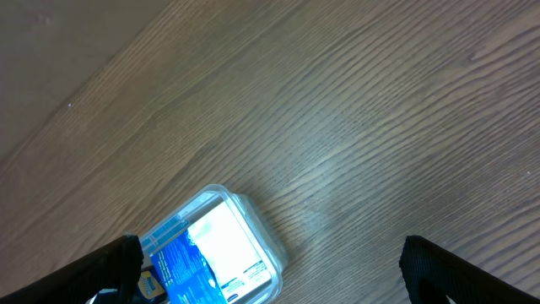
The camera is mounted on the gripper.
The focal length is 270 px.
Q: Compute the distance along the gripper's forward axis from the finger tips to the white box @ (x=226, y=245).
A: About 7.4 in.
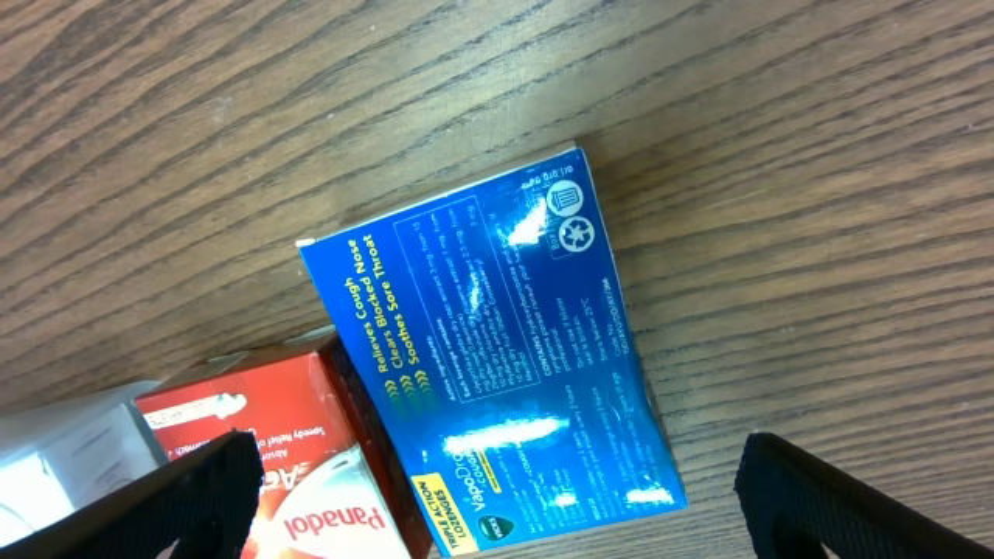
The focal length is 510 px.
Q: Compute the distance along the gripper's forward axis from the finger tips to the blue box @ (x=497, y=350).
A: About 1.7 in.
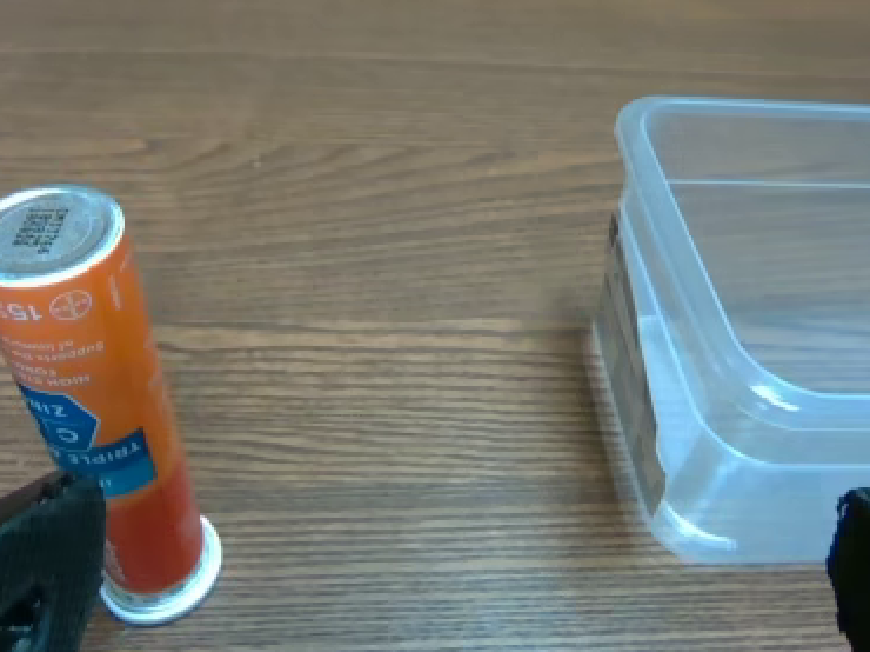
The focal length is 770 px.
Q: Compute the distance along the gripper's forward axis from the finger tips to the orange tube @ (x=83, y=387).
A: About 1.9 in.
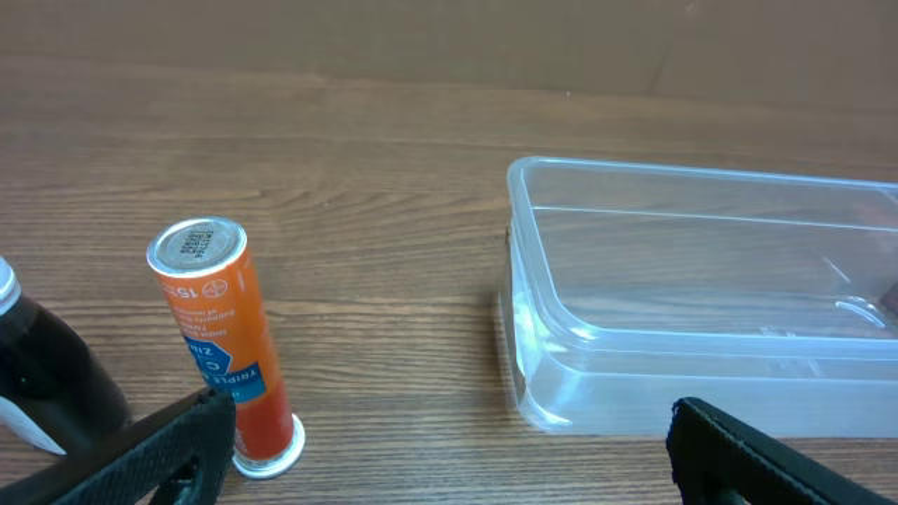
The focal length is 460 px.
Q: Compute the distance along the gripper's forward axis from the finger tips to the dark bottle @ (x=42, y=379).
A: About 2.3 in.
